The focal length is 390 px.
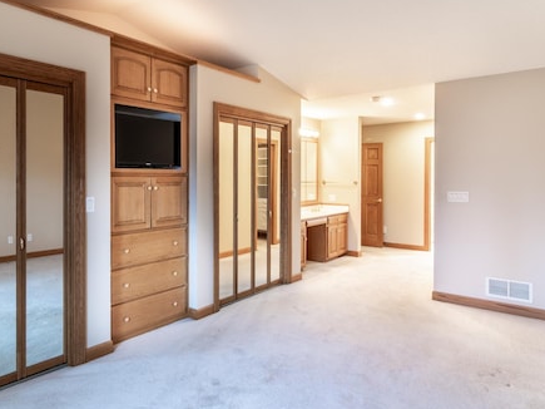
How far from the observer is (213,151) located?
3.97 meters

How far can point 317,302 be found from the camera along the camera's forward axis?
14.4 ft

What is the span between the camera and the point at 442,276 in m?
4.50

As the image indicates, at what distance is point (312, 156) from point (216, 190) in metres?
3.64

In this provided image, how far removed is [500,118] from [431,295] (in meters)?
2.11

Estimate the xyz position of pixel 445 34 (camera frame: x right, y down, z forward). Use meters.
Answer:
(1.56, -1.54, 3.49)

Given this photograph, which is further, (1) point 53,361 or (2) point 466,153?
(2) point 466,153

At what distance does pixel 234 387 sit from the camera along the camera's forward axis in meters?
2.64

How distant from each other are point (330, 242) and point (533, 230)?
305cm

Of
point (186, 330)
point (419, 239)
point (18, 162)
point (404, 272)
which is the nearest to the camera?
point (18, 162)

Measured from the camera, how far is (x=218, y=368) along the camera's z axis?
9.49 feet

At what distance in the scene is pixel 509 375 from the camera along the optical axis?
284 cm

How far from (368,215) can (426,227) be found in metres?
1.13

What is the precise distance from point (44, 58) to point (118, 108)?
722mm

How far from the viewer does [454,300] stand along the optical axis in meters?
4.43

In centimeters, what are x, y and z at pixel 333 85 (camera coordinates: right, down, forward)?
(76, -148, 482)

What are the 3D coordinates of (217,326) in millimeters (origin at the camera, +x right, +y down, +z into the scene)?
(-514, 1134, 3679)

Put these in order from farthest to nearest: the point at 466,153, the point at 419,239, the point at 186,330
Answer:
the point at 419,239, the point at 466,153, the point at 186,330

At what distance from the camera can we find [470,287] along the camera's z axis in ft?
14.3

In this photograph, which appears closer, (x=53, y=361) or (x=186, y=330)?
(x=53, y=361)

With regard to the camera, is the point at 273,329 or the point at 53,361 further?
the point at 273,329

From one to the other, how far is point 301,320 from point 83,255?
81.7 inches

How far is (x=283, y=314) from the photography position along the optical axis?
4.02 metres
